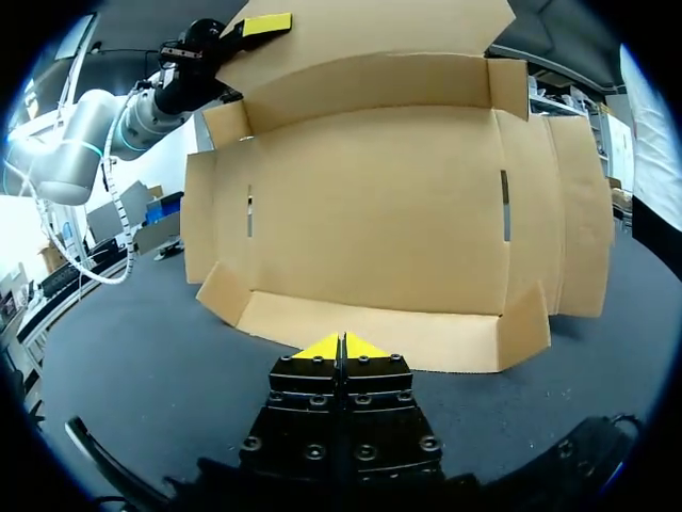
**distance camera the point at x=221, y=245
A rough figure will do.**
196 mm.

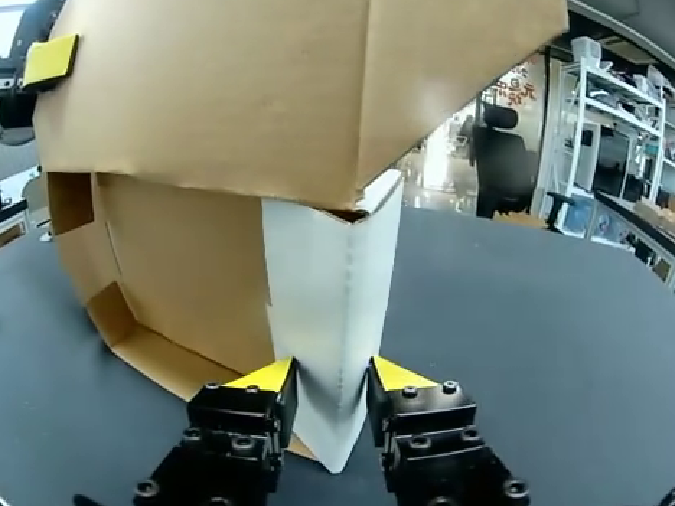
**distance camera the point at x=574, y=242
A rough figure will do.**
420 mm.

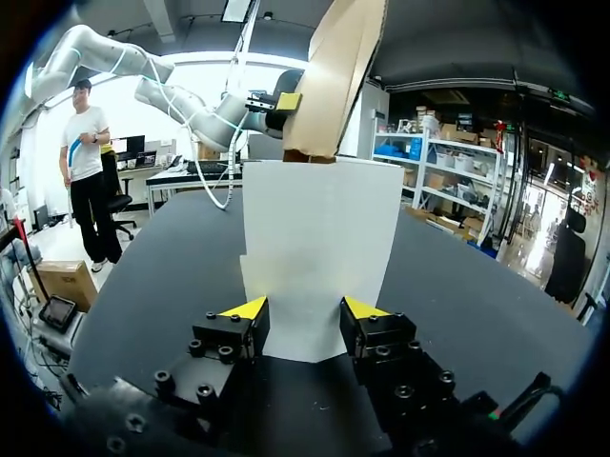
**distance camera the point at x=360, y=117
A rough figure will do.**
3194 mm.

